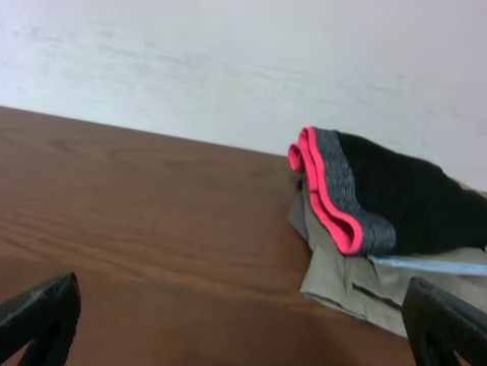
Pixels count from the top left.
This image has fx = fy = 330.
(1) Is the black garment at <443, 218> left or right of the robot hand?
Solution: Right
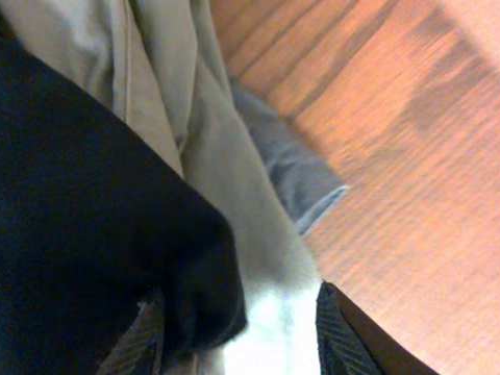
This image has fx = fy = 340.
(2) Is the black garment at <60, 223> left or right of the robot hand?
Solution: Left
